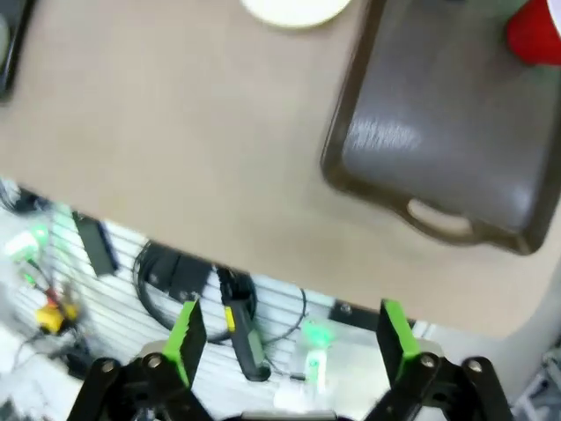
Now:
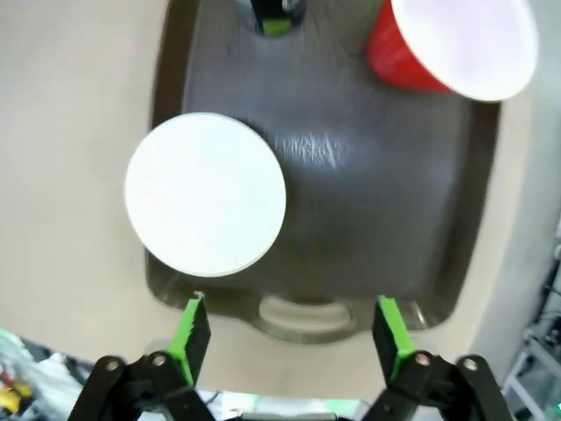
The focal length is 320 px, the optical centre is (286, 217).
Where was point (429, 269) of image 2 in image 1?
[528, 205]
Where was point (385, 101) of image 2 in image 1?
[512, 67]
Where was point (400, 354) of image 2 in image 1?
on the gripper
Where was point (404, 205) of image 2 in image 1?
[518, 146]
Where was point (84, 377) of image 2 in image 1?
[151, 298]
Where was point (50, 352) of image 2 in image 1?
[119, 267]
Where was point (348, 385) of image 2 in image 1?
[449, 306]
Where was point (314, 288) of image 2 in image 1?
[449, 199]
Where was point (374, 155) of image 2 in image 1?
[503, 103]
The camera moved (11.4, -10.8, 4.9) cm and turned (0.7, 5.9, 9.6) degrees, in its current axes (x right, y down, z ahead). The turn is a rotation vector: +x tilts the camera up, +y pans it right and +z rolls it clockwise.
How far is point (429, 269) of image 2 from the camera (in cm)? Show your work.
Same point in image 1: (528, 205)
Lens distortion: too large to triangulate
Estimated depth ≈ 28.8 cm
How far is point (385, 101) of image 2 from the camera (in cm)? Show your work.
Same point in image 1: (512, 67)
Lens distortion: too large to triangulate
Estimated depth ≈ 24.5 cm
